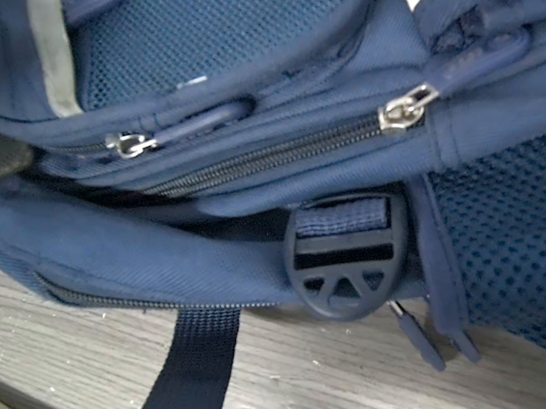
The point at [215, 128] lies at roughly 13.0 cm from the camera.
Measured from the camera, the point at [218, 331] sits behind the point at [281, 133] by 3.5 cm.
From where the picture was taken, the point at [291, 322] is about 17.2 cm away.
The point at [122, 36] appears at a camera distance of 14.4 cm.
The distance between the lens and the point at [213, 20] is 12.9 cm.
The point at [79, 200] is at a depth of 15.5 cm.
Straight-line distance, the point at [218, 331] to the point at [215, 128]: 6.9 cm.
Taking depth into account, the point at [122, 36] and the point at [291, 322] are 10.6 cm apart.
